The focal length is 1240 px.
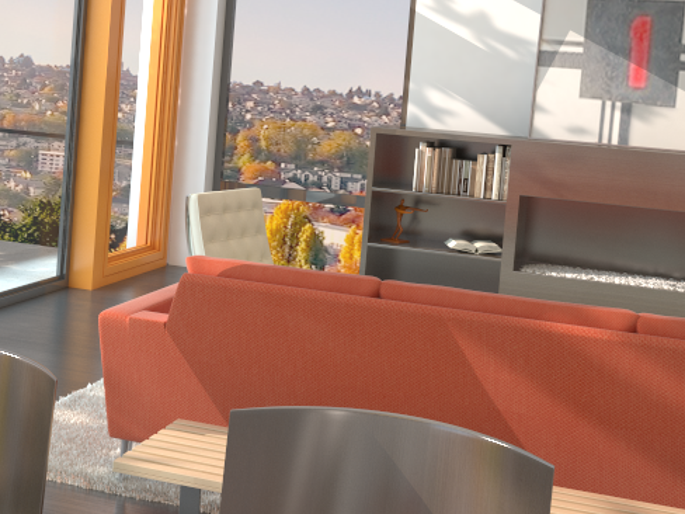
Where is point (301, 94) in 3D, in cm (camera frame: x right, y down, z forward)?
(-30, -117, 894)

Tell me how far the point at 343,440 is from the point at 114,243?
260 inches

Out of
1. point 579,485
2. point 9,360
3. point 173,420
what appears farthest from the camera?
point 173,420

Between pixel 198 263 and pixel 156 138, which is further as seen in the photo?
pixel 156 138

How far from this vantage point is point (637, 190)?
25.3 ft

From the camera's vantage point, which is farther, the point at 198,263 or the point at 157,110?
the point at 157,110

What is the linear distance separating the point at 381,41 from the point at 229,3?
1161 mm

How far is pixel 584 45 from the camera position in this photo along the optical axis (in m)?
8.09

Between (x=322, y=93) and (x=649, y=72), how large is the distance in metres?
2.25

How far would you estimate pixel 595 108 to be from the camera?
317 inches

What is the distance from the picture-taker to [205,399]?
4.13m

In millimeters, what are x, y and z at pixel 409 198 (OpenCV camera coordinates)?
(451, -402, 8604)

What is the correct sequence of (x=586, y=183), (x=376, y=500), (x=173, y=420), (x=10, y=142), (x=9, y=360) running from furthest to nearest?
(x=586, y=183) → (x=10, y=142) → (x=173, y=420) → (x=9, y=360) → (x=376, y=500)

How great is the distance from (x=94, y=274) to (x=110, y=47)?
145 centimetres

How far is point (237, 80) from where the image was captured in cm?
904

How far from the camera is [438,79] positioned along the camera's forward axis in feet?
28.2

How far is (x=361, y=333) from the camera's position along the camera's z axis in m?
3.91

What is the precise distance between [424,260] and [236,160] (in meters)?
1.59

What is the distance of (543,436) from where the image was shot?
3856mm

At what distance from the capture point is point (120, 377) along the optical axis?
13.8ft

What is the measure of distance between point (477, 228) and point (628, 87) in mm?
1343

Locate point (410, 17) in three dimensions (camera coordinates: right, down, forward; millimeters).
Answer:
(476, -1665, 8648)

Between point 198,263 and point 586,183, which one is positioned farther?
point 586,183
